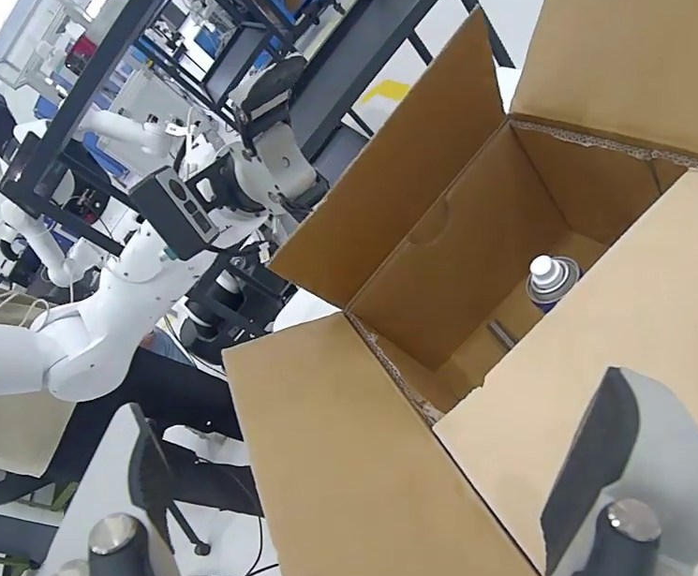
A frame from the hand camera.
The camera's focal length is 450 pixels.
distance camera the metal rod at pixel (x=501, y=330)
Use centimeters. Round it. I'd say 48 centimeters.
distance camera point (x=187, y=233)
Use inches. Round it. Looks like 15 inches.
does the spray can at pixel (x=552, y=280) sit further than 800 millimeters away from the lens no
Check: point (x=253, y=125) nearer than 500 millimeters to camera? yes
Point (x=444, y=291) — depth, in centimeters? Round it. Looks like 48 centimeters.
